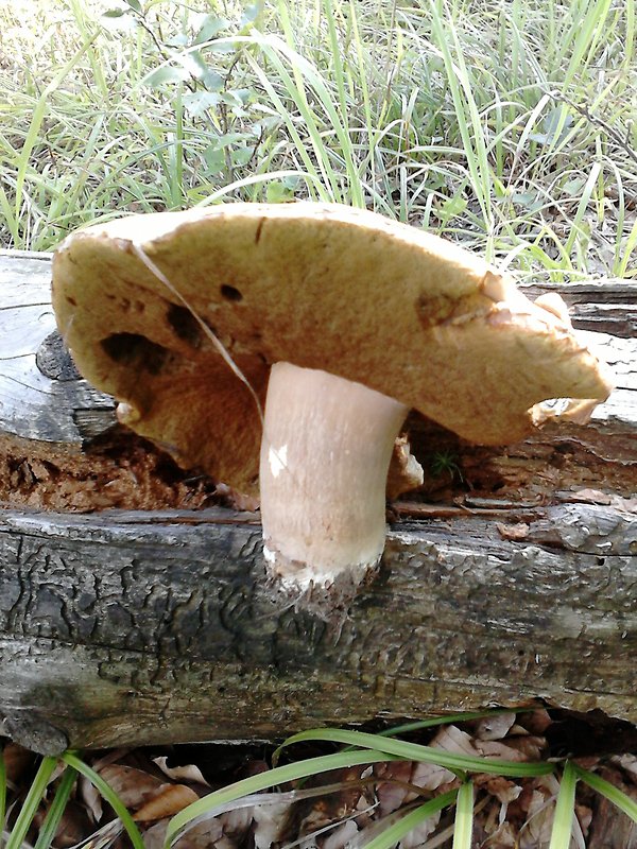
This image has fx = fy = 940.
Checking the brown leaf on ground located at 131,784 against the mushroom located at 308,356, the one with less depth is the mushroom.
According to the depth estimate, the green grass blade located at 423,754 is 0.35 metres from the camera.
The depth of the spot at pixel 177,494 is 0.36 metres.
